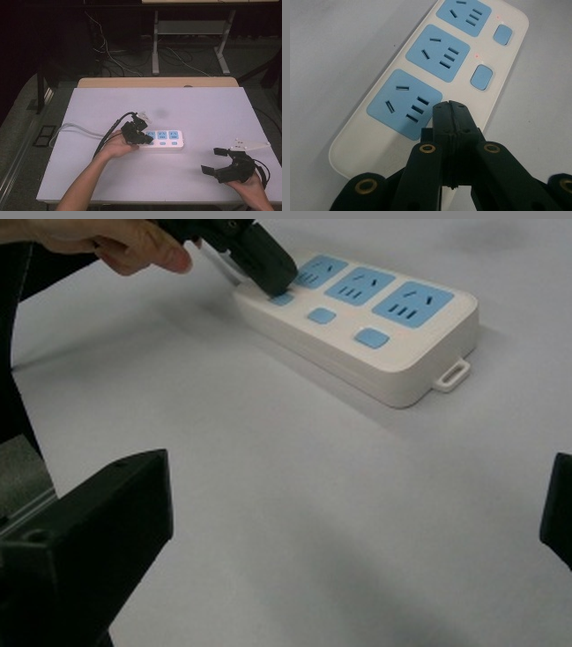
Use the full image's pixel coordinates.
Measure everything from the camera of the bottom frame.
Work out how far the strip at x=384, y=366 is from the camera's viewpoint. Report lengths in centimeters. About 18.6 cm.
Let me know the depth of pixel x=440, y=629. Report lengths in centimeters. About 13.6 cm.
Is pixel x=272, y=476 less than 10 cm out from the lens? Nope.
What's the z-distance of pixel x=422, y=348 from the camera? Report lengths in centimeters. About 18.5 cm.
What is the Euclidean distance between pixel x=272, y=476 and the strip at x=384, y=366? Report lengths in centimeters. About 8.1 cm.
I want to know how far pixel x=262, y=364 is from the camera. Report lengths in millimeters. About 268 mm.
